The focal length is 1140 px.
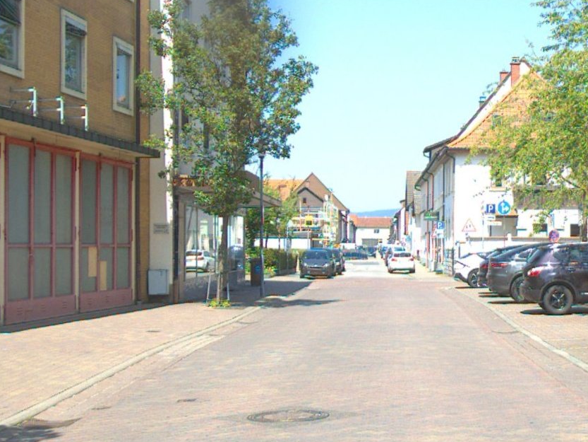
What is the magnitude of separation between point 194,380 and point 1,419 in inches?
130

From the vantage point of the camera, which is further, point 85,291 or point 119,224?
point 119,224

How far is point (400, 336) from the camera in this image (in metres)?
20.0

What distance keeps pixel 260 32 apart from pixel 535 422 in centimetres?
2094

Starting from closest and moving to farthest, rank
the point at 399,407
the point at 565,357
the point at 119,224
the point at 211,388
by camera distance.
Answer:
1. the point at 399,407
2. the point at 211,388
3. the point at 565,357
4. the point at 119,224

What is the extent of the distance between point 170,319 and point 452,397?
49.0 feet

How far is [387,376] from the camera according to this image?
1386cm

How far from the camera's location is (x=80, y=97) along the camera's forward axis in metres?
26.2

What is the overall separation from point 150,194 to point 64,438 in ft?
69.2

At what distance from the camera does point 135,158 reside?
29.4 meters

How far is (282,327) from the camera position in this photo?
2425cm

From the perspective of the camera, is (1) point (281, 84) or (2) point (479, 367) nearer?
(2) point (479, 367)

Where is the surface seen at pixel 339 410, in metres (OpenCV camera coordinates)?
(0.44, 1.77, 11.20)

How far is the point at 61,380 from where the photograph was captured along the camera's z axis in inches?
562

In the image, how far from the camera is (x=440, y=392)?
1225 centimetres

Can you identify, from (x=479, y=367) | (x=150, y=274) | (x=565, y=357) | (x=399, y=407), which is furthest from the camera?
(x=150, y=274)

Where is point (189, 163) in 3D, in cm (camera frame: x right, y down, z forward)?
(-264, -139, 2980)

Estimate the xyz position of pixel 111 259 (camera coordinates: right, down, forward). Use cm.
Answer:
(-434, 89, 2806)

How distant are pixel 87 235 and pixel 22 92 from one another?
4.46 metres

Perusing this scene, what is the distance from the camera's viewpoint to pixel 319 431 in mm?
9990

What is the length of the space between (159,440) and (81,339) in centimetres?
1045

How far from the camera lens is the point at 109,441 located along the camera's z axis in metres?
10.0

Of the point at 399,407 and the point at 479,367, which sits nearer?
the point at 399,407
